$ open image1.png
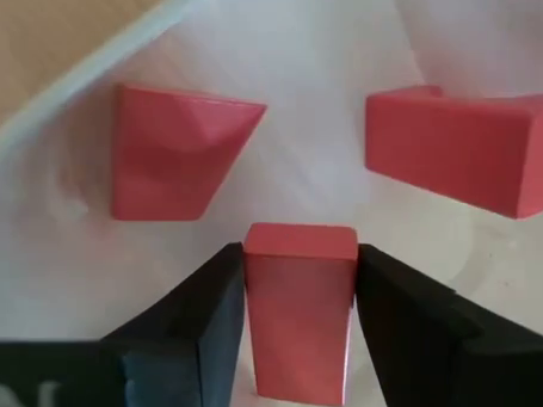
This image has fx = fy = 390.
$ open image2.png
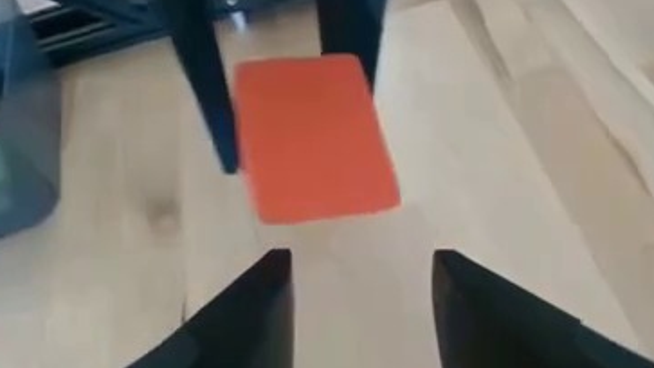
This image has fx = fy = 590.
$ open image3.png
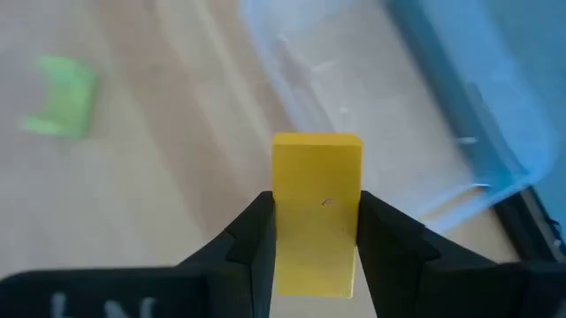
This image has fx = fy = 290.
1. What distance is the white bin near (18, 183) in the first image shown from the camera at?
approx. 10 centimetres
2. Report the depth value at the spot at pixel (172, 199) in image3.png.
approx. 24 centimetres
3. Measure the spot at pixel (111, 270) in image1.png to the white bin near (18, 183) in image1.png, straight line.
approx. 4 centimetres
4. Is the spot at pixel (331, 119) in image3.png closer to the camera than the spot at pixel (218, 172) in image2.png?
yes
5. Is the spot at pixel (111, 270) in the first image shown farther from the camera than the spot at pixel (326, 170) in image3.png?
yes
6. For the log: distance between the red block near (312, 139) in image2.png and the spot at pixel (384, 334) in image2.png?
approx. 22 centimetres
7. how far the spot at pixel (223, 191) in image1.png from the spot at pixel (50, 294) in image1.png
approx. 6 centimetres
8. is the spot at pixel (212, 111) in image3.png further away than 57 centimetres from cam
no
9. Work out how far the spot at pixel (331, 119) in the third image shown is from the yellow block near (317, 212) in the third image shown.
approx. 17 centimetres
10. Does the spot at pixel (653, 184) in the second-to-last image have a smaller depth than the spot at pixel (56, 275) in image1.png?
no
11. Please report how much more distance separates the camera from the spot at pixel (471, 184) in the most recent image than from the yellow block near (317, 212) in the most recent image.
approx. 16 centimetres
